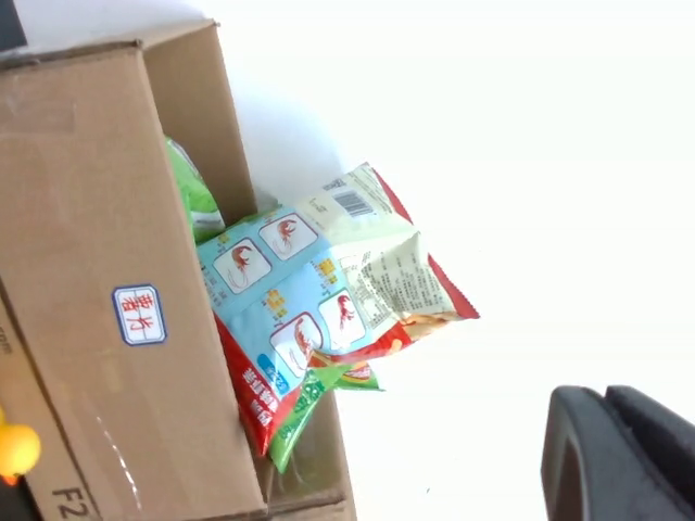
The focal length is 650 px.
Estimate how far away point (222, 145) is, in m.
0.516
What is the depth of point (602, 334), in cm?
62.7
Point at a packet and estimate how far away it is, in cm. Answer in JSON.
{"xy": [206, 223], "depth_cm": 45.2}
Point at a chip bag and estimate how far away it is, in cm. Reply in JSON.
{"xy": [324, 281], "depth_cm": 41.3}
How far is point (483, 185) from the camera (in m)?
0.562
